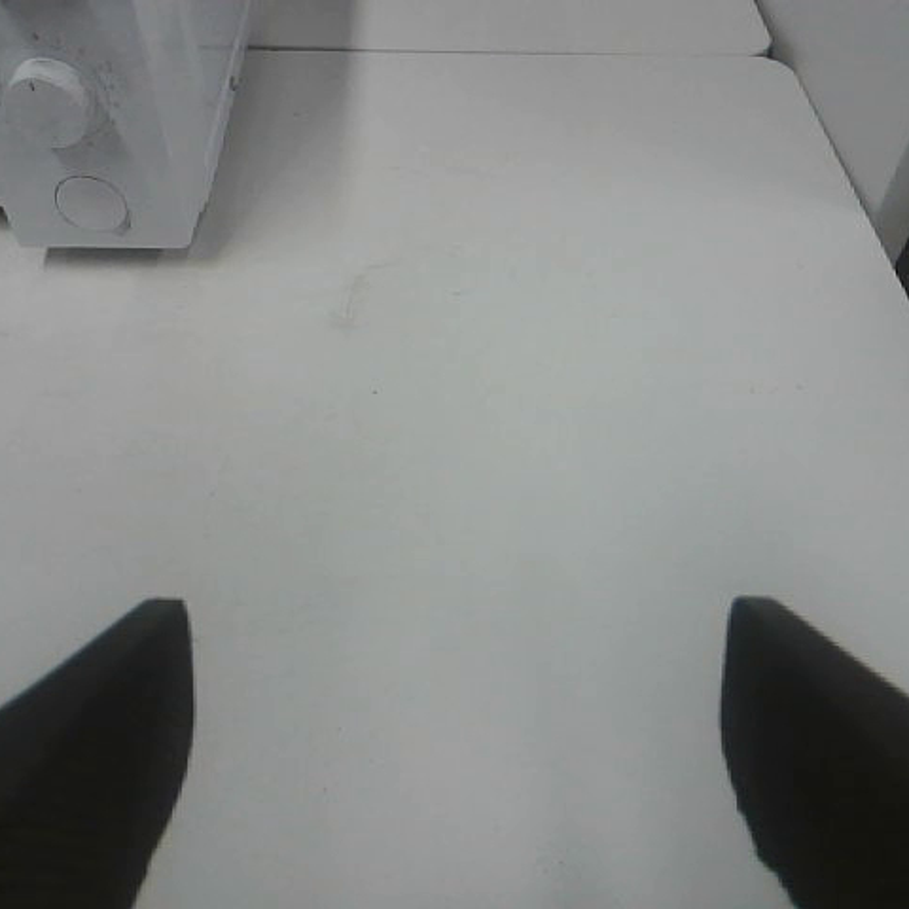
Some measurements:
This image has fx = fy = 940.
- the knob at (50, 99) forward separation from the fingertips along the gripper's pointing direction: 13.9 inches
- sideways and up-down fingertip shift to the knob at (50, 99): left by 7.0 inches, up by 2.1 inches
- end effector approach offset of the round button at (91, 203): 15.7 inches
- shift to point the fingers at the round button at (91, 203): left by 7.1 inches, up by 0.0 inches
